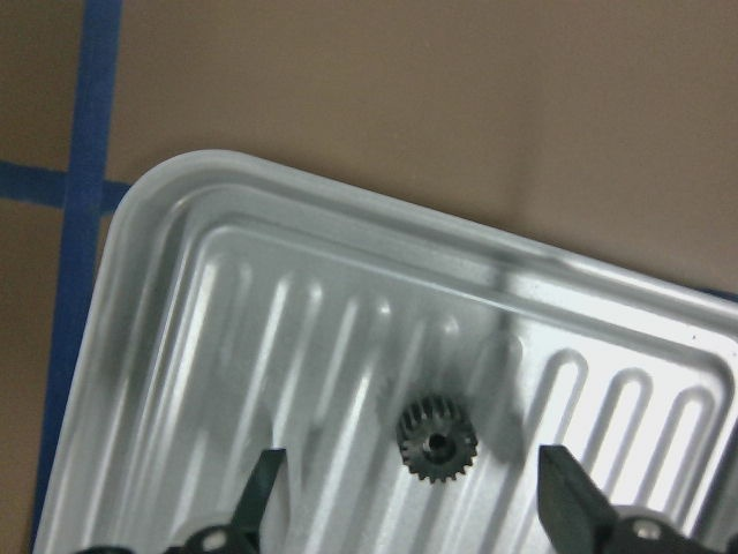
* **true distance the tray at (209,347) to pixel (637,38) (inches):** 5.7
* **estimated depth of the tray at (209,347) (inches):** 6.0
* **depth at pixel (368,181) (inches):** 5.8
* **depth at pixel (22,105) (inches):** 5.6
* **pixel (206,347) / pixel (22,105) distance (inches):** 3.2
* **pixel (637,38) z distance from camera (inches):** 5.7
